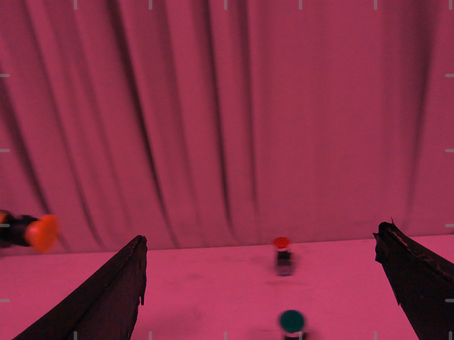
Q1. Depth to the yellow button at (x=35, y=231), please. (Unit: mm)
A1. roughly 276 millimeters

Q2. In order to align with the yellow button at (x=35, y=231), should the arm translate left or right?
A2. left

